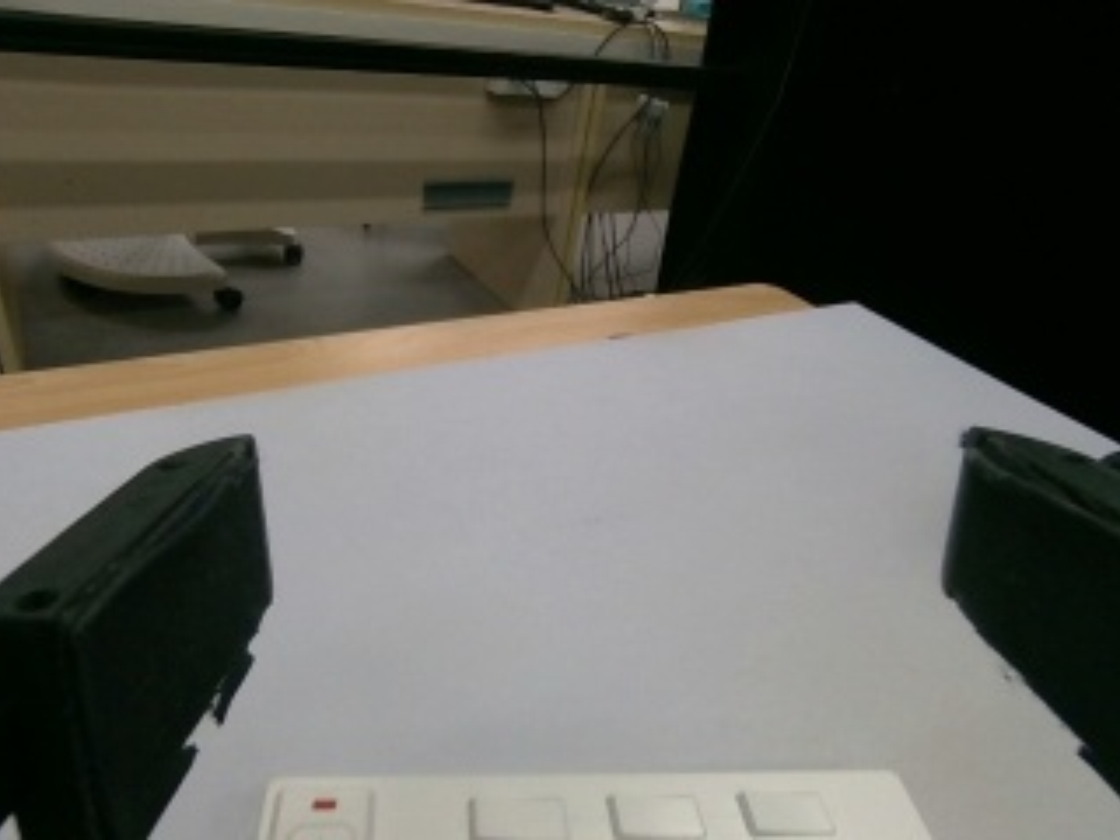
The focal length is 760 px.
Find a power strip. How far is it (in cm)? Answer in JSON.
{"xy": [831, 803], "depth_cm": 25.2}
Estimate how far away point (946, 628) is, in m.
0.36
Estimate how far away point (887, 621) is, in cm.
36.3
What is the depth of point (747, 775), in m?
0.26
